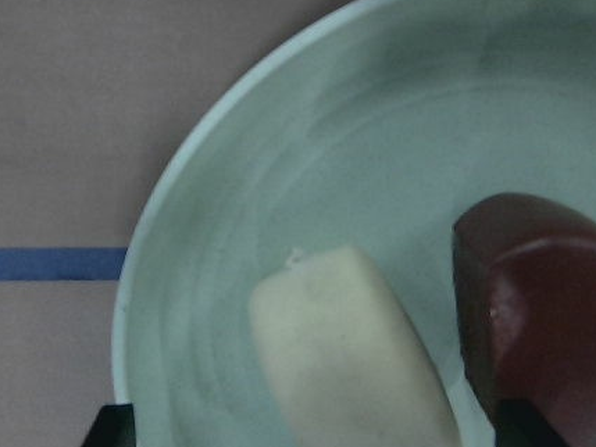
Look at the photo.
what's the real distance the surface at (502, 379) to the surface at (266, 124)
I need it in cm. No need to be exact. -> Best guess: 8 cm.
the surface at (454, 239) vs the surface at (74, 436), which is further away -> The surface at (74, 436) is more distant.
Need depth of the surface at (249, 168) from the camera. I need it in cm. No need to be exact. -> Close to 16 cm.
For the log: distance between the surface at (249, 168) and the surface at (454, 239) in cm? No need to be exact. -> Straight line: 6 cm.
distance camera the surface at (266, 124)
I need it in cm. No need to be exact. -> Close to 15 cm.
